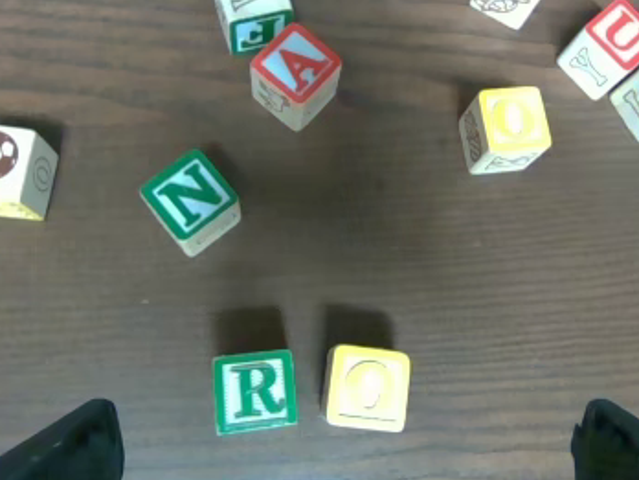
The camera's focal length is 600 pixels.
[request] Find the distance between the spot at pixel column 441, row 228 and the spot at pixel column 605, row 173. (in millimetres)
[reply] 90 mm
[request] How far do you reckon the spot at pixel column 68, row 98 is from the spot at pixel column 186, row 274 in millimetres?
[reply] 100 mm
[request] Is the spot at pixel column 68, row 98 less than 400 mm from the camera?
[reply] yep
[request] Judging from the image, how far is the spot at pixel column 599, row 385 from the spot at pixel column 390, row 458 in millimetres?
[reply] 101 mm
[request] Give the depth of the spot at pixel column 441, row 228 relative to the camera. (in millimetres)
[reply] 276 mm
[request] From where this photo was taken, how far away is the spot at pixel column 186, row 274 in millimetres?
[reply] 262 mm
